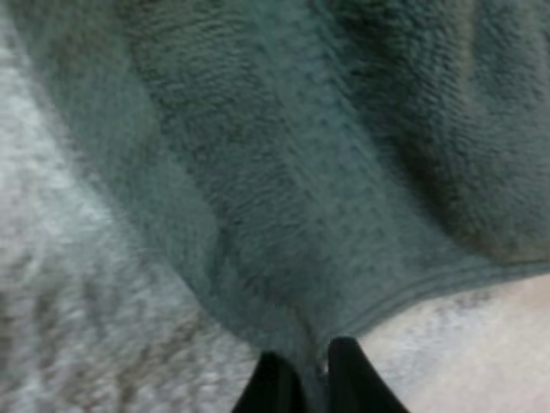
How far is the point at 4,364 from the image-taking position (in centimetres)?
8.6
